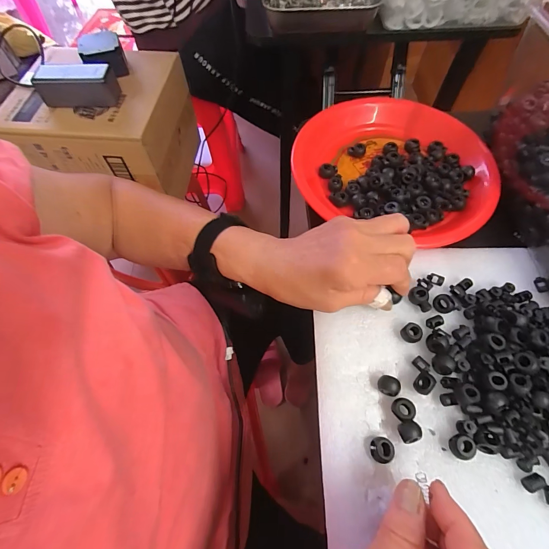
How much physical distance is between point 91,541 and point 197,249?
0.726 feet

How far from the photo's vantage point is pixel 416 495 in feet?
0.64

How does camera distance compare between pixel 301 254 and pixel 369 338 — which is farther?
pixel 369 338

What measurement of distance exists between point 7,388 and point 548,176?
467 mm

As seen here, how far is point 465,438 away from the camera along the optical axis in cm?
23.6

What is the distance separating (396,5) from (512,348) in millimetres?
562

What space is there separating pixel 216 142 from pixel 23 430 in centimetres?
100.2

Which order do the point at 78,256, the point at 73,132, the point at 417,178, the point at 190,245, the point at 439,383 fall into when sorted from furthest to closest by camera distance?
the point at 73,132 > the point at 417,178 > the point at 190,245 > the point at 439,383 > the point at 78,256

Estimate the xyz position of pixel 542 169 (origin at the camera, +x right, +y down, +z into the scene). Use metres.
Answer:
(0.266, -0.104, 0.313)

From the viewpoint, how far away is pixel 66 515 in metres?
0.18

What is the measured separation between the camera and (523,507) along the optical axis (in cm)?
22.6

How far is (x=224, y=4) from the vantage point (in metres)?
0.80

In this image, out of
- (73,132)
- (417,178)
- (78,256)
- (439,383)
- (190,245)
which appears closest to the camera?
(78,256)

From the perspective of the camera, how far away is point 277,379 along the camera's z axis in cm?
96.0

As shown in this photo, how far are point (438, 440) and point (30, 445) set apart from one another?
27.7 centimetres

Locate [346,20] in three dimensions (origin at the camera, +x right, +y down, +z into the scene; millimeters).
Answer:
(119, -420, 521)

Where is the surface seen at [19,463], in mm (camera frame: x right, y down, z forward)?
(-141, 105, 175)

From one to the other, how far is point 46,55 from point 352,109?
67.4 centimetres

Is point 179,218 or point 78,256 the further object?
point 179,218

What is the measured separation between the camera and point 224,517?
1.133ft

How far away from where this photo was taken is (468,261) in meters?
0.32

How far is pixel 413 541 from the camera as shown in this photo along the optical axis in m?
0.18

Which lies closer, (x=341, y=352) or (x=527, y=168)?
(x=341, y=352)
